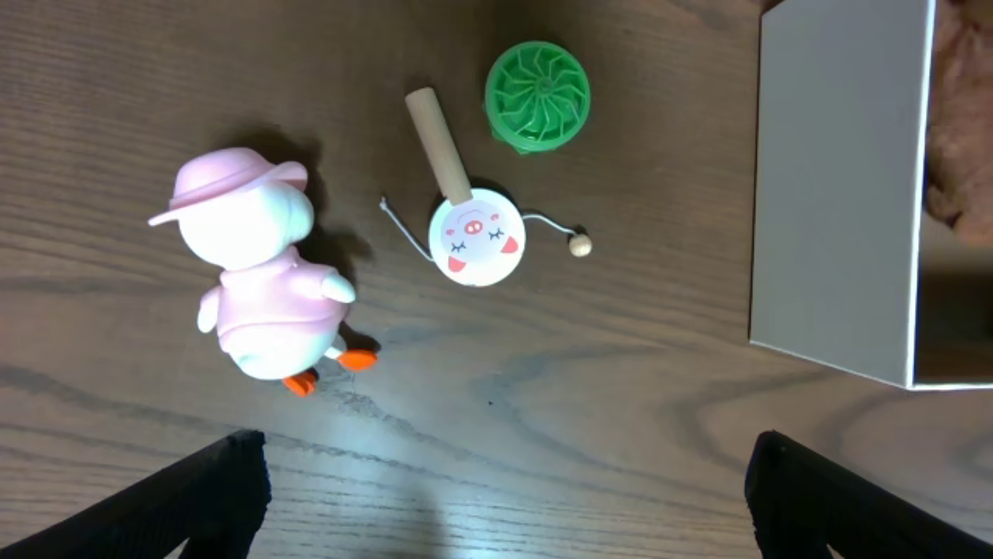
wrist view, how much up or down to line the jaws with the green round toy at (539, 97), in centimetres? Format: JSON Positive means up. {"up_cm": 4.5}
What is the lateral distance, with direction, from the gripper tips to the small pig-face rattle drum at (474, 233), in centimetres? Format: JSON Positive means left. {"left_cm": 1.2}
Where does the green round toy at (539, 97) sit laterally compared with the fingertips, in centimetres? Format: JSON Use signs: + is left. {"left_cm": -1.9}
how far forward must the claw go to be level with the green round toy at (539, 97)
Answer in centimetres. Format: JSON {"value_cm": 18.1}
